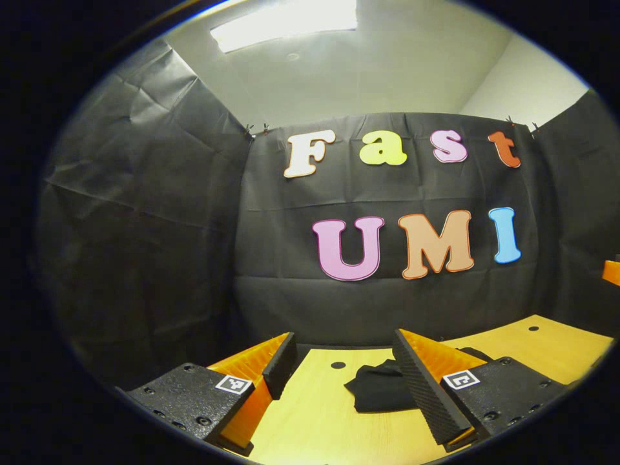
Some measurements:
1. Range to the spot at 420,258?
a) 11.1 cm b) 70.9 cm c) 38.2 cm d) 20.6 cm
b)
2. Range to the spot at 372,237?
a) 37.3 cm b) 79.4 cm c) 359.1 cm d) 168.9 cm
b)
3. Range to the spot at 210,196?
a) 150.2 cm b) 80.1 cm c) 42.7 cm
b)
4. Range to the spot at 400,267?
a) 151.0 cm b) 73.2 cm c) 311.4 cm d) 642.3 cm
b)
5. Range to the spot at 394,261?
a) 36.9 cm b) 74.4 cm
b)
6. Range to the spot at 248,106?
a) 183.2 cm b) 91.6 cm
a)
